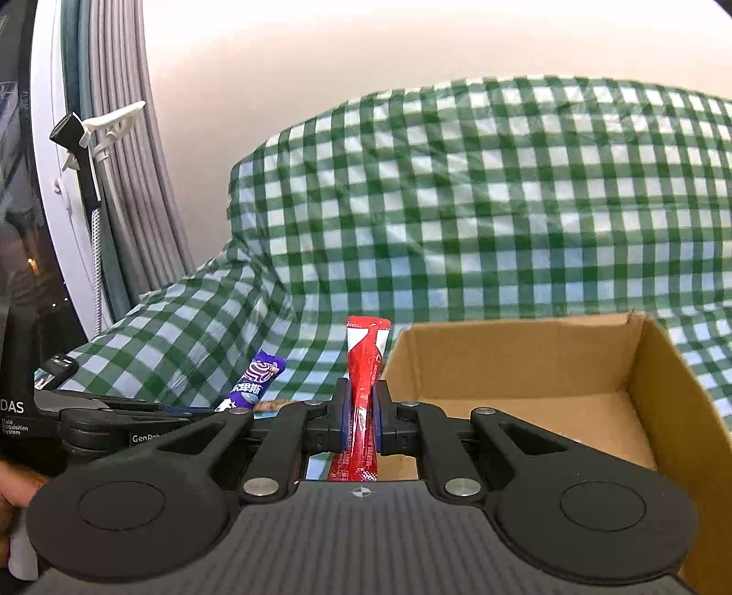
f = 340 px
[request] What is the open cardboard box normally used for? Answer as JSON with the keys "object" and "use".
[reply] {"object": "cardboard box", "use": "storing or shipping items"}
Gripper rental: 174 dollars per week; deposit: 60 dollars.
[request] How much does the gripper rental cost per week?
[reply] 174 dollars
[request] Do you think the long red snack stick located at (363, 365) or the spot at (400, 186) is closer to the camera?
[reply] The long red snack stick located at (363, 365)
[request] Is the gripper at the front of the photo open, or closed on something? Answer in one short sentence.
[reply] The gripper is closed on a red packet.
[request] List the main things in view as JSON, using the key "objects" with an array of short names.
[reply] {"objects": ["black gripper", "red packet", "purple packet", "cardboard box", "checkered fabric", "curtain"]}
